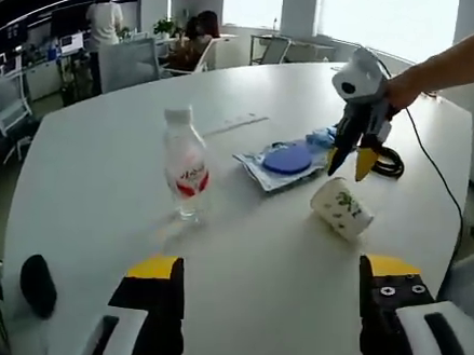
In this image, is the paper cup narrower than 70 millimetres? True or false?
Answer: True
camera to the paper cup distance pls
Answer: Looks like 315 millimetres.
Checking: how far is the blue disc from my camera right now?
Answer: 466 millimetres from the camera.
Distance between the paper cup at x=334, y=203 and the blue disc at x=290, y=160 please
Answer: Best guess: 170 millimetres.
